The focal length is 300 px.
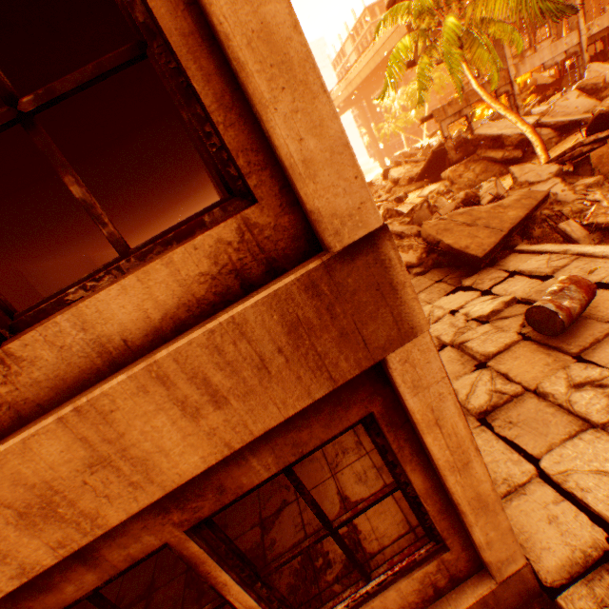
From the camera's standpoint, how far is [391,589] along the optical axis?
2422 mm

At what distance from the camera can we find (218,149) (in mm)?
1457

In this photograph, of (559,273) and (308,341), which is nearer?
(308,341)

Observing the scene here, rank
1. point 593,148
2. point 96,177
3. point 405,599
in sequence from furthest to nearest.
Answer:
point 593,148, point 96,177, point 405,599

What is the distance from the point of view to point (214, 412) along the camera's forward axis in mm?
1576

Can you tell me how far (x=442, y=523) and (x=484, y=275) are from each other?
6.31 meters

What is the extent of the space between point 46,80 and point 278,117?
146 inches

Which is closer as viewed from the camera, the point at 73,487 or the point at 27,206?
the point at 73,487

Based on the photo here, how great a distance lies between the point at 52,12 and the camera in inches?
104

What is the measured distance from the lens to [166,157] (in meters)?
7.79

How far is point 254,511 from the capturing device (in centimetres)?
423

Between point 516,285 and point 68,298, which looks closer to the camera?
point 68,298

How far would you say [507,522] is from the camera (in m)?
2.34

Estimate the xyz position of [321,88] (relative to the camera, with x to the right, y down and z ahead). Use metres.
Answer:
(0.07, -0.94, 1.33)

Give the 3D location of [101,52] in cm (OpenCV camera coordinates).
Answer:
(-223, -276, 334)

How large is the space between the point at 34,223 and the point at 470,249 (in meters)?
10.4

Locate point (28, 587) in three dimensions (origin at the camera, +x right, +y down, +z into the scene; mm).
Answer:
(-1566, 1603, 1725)

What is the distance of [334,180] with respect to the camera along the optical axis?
4.70ft

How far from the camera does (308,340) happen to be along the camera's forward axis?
1.60m

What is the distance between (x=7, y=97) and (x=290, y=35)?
120 cm

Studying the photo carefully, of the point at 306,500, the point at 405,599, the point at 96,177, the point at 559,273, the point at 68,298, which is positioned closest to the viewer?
the point at 68,298

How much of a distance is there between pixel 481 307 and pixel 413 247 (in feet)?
13.9

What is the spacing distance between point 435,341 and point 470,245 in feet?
10.1
